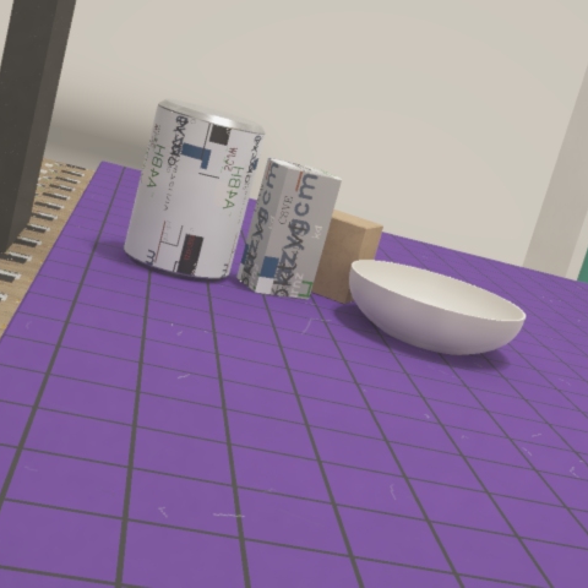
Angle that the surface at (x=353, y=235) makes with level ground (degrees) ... 90 deg
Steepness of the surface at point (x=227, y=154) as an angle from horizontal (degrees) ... 90 deg
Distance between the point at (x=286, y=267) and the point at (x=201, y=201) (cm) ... 7.8 centimeters
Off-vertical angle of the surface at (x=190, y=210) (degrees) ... 0 deg
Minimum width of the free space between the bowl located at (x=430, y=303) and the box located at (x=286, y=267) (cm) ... 2.3 centimeters
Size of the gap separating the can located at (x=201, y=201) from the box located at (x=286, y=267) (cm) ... 0.7 centimeters
